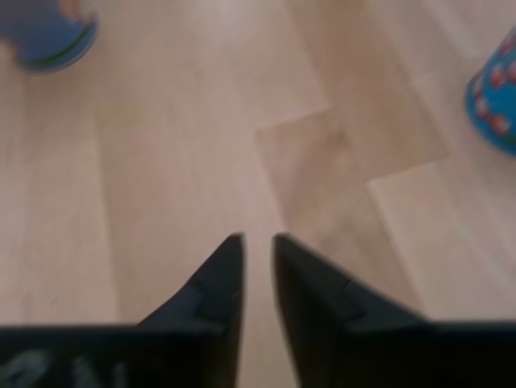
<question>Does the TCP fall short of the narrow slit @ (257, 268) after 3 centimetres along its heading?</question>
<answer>yes</answer>
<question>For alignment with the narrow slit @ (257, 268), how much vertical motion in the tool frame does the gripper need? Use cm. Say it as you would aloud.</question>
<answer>four centimetres down</answer>
